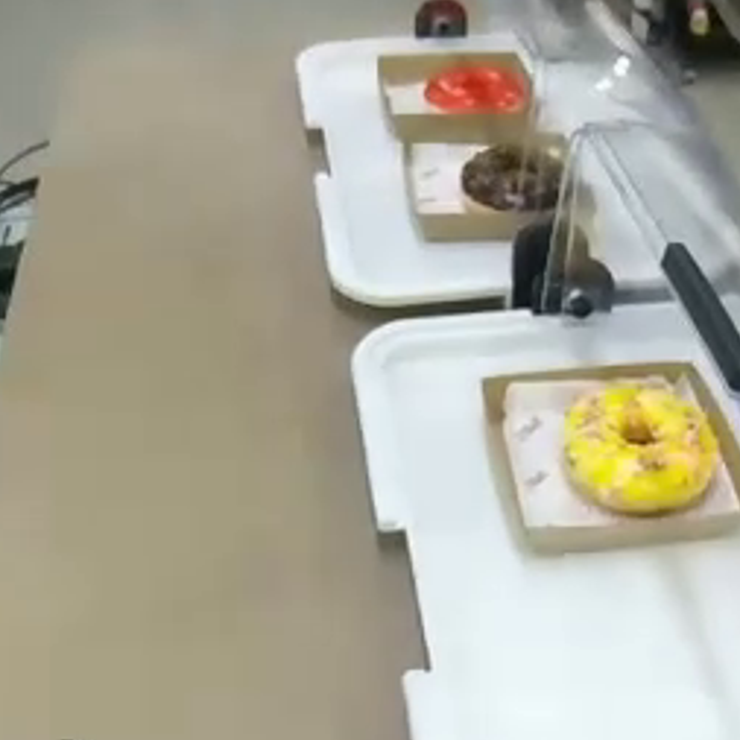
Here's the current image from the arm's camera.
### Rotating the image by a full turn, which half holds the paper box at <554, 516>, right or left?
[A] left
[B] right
[B]

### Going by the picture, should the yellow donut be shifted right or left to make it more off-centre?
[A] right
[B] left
[A]

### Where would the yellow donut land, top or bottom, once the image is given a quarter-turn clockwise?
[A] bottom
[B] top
[A]

